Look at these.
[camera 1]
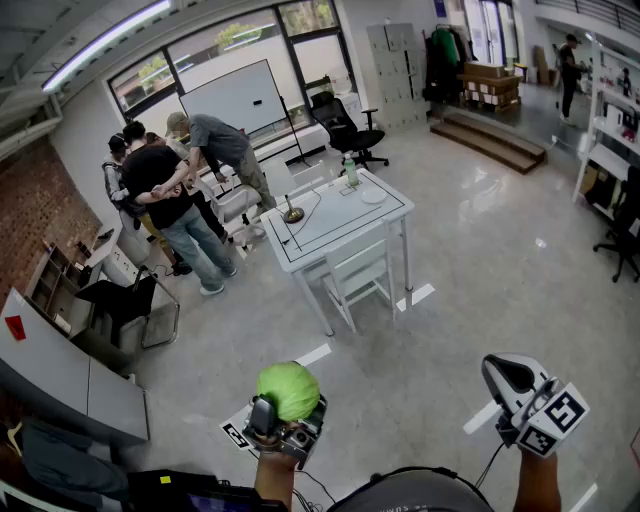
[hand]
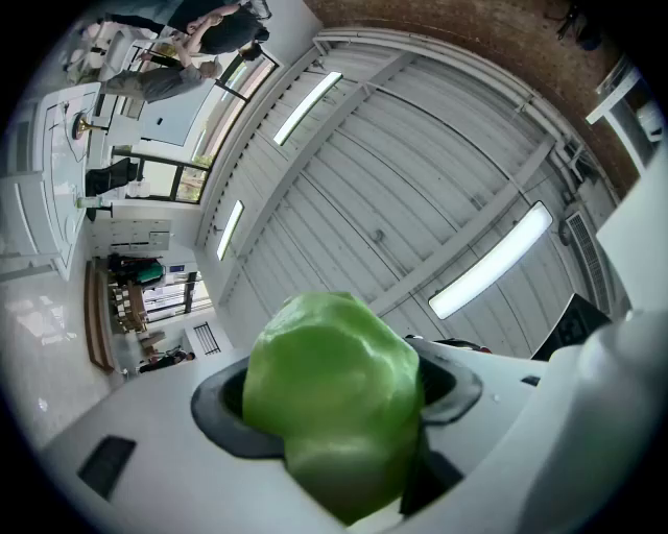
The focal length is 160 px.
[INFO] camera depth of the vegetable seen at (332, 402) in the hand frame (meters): 0.05
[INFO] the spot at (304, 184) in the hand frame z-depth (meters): 1.88
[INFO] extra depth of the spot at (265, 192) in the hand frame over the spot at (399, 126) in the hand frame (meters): 0.94
